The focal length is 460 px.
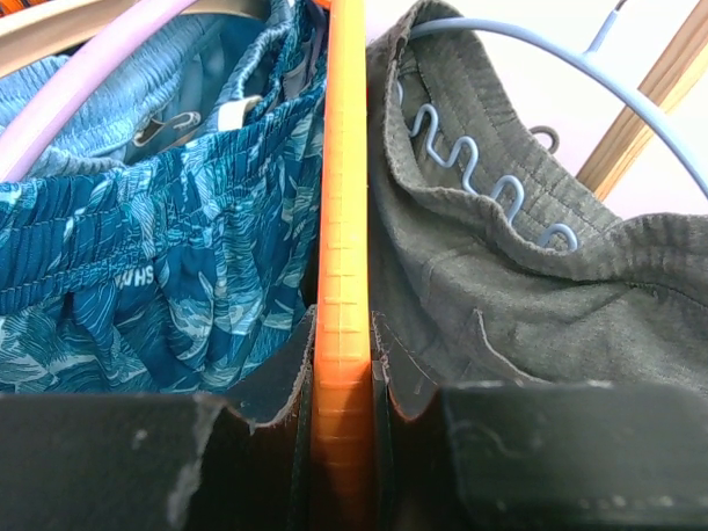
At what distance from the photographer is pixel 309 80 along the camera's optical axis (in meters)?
0.312

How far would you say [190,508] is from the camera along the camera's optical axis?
0.033m

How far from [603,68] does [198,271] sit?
0.785 ft

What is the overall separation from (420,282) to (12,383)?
226 millimetres

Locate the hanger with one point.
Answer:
(343, 218)

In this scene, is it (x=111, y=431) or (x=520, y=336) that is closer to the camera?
(x=111, y=431)

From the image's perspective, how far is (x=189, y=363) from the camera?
0.887 feet

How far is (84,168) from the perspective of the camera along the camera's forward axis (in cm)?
18.7

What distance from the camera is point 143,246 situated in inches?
7.37

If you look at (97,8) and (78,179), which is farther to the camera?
(97,8)

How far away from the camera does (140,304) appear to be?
0.206 meters

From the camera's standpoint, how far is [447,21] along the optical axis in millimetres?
316

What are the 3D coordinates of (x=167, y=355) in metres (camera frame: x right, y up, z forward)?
(-0.103, -0.050, 0.252)

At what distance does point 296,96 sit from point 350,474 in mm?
265

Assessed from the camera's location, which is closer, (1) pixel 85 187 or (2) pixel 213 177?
(1) pixel 85 187

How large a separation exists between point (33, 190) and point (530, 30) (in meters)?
0.272

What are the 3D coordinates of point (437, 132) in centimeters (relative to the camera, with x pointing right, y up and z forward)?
(6.4, 10.2, 34.9)

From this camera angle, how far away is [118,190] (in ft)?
0.530
